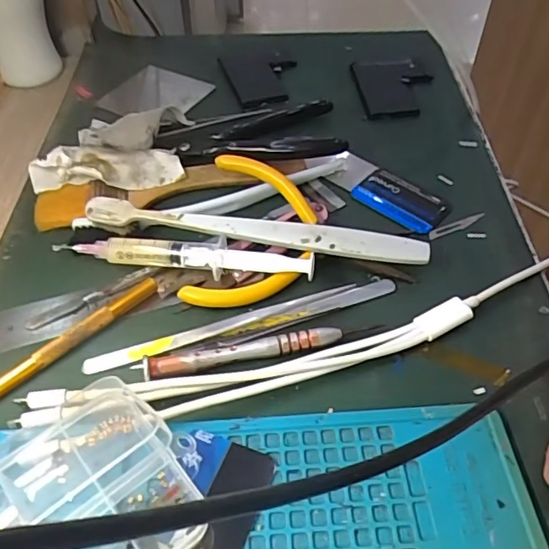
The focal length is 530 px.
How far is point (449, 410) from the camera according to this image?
230mm

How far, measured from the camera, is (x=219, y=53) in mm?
438

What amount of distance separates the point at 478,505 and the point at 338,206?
0.179m

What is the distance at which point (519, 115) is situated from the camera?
3.012ft

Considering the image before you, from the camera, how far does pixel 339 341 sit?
9.92 inches

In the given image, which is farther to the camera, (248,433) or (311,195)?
(311,195)

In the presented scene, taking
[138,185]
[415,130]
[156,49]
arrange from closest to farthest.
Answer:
[138,185] → [415,130] → [156,49]

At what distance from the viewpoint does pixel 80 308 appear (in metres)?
0.271

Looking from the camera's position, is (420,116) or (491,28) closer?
(420,116)

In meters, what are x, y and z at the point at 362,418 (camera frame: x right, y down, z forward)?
(0.038, 0.062, 0.228)

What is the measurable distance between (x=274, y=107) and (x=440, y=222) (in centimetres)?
15.4

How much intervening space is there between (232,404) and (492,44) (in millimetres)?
959

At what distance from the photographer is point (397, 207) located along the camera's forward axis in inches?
12.30

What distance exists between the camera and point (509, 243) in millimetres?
291

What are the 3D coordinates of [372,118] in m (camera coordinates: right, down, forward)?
(0.070, -0.111, 0.375)

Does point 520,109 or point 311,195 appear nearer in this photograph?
point 311,195

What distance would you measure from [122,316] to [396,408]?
0.456 ft

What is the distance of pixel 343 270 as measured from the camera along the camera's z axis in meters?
0.283

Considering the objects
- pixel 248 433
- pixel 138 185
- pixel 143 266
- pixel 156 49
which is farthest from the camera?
pixel 156 49

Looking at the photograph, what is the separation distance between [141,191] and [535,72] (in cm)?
81.3

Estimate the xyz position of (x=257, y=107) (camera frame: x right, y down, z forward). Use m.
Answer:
(-0.013, -0.122, 0.383)

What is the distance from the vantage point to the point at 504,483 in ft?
0.689
